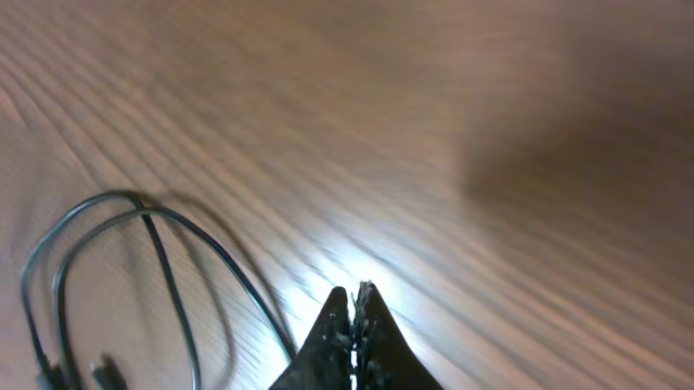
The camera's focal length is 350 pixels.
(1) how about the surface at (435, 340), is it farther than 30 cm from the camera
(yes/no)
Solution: No.
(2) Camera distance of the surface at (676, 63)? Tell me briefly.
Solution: 11.8 cm, roughly.
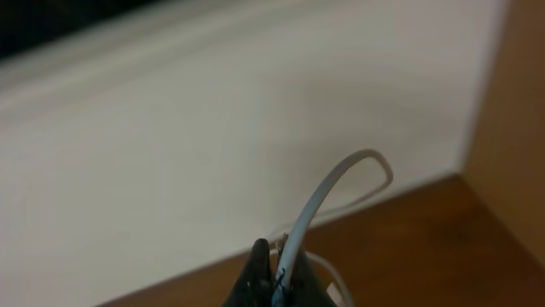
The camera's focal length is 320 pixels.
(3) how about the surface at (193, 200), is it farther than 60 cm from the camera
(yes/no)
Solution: No.
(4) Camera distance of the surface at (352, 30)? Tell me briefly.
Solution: 29.9 cm, roughly.
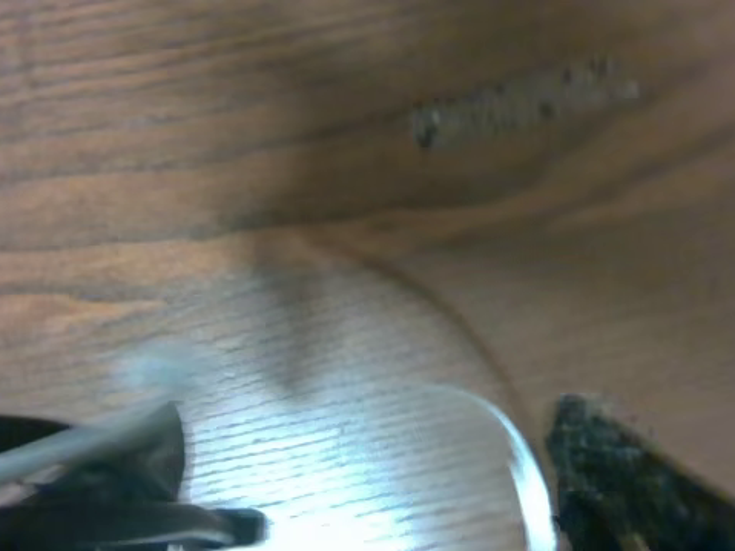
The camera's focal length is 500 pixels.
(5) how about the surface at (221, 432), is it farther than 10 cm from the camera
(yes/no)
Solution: Yes.
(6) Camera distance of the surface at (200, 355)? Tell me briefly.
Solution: 17.4 cm, roughly.
